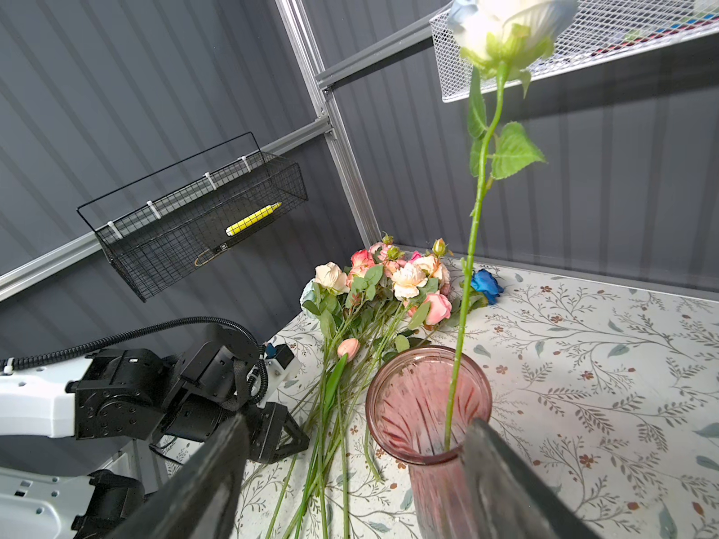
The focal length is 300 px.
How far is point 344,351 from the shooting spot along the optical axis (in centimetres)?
56.9

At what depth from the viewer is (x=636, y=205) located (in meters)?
0.481

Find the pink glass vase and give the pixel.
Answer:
[388,409]

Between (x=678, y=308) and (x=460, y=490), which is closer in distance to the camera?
(x=460, y=490)

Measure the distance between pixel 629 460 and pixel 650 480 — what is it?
0.067ft

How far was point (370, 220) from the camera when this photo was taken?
0.967 m

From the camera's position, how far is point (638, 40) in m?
0.301

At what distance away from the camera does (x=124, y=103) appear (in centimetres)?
55.8

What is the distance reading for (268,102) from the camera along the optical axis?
28.72 inches

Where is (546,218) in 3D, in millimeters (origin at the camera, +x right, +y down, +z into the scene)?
(362, -94, 590)

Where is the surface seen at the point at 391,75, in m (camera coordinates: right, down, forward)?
(0.068, -0.395, 0.647)

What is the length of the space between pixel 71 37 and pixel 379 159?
635 mm

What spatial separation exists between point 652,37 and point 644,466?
410 millimetres

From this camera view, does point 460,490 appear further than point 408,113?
No

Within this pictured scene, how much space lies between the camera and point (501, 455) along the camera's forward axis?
0.256 ft

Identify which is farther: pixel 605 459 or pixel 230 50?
pixel 230 50

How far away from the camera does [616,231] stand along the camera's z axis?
1.706 ft

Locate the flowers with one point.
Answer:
(388, 279)

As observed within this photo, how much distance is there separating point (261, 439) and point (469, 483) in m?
0.358
